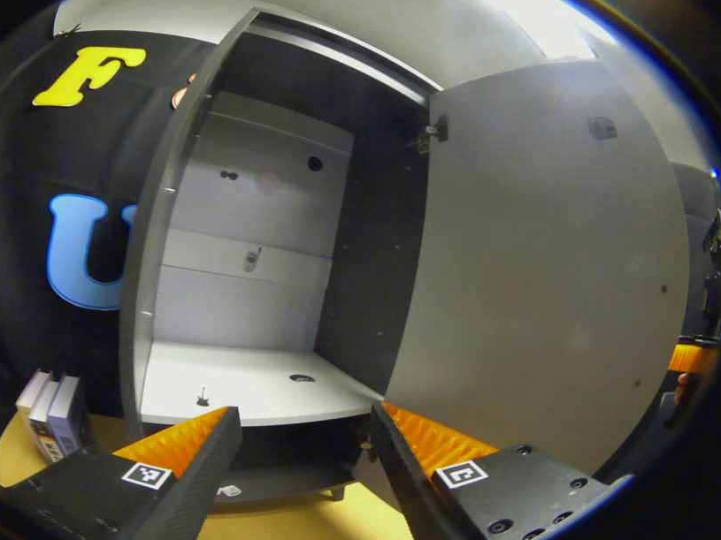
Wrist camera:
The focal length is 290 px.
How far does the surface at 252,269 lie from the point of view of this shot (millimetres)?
around 528 millimetres

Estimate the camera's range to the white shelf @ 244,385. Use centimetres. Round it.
around 37 centimetres

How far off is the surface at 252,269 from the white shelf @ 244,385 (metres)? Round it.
around 0.26 metres

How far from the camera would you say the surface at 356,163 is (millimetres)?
around 627 millimetres

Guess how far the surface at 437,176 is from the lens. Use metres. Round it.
around 0.41 metres

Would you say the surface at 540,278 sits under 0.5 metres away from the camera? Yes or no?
yes

